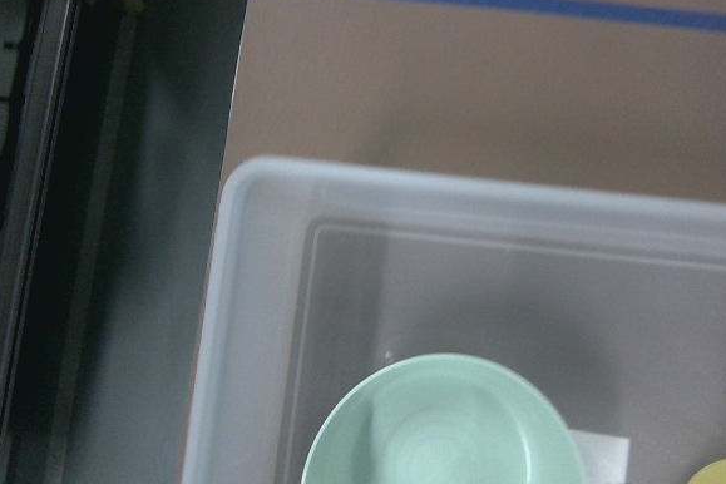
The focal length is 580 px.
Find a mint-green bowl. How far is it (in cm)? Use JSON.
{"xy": [436, 434], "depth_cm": 28.5}
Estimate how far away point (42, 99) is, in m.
1.019
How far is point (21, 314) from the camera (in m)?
1.011
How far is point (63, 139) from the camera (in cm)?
103.6
